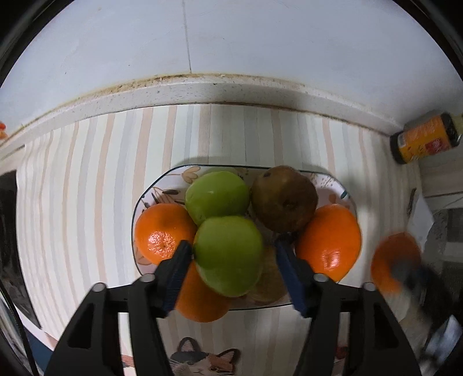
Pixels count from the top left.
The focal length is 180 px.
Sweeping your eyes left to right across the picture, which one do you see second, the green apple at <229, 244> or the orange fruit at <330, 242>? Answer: The orange fruit
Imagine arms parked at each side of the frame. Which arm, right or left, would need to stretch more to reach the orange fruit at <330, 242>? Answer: Left
